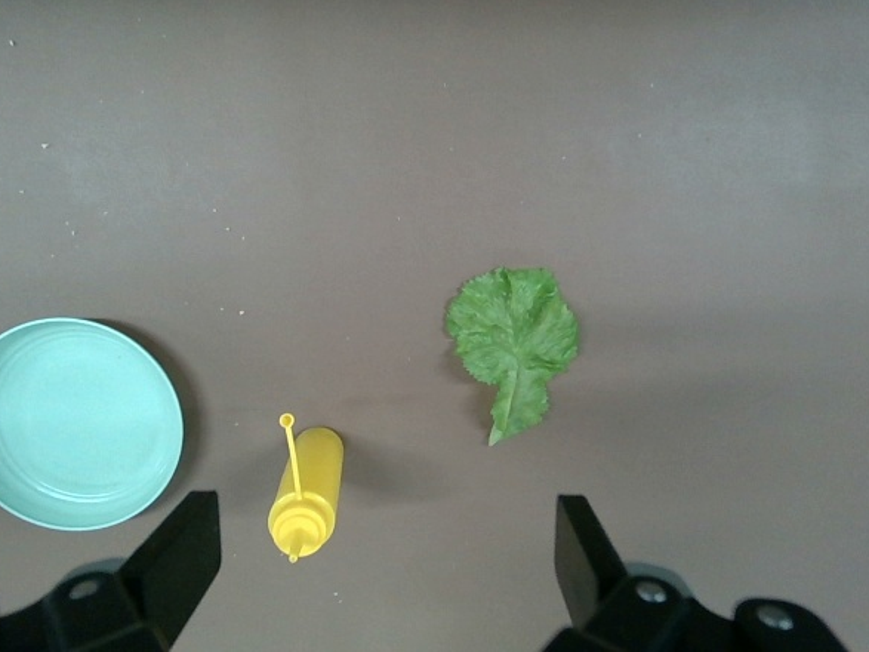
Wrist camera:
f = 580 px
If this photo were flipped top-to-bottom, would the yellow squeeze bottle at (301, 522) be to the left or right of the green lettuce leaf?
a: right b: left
b
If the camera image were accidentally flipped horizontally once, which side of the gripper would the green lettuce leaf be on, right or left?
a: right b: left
b
